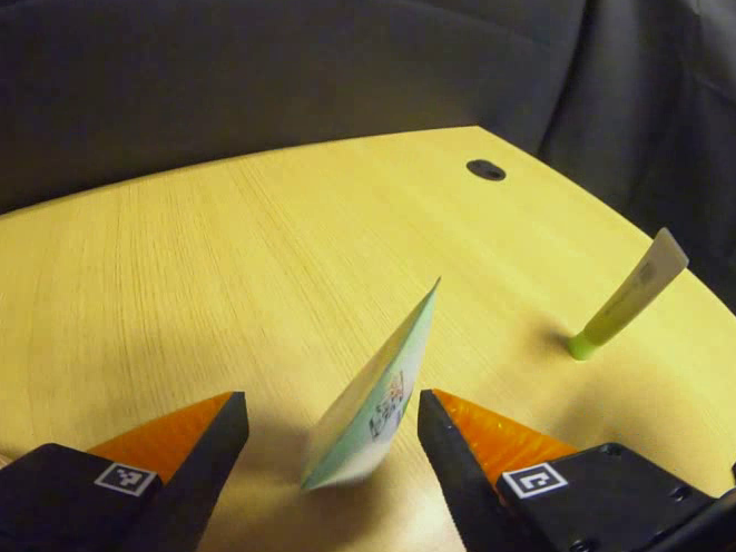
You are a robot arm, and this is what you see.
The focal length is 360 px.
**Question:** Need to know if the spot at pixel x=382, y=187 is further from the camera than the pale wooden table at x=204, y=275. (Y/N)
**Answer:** Y.

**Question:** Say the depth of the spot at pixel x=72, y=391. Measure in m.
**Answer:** I'd estimate 0.153 meters.

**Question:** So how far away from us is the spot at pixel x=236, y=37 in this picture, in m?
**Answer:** Estimated at 0.225 meters.

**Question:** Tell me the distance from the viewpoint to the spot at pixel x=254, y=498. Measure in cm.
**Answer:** I'd say 14.4 centimeters.

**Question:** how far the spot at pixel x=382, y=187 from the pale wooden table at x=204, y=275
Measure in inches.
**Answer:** About 8.1 inches.

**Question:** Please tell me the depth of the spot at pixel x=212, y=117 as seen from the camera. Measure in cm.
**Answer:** 28.7 centimeters.

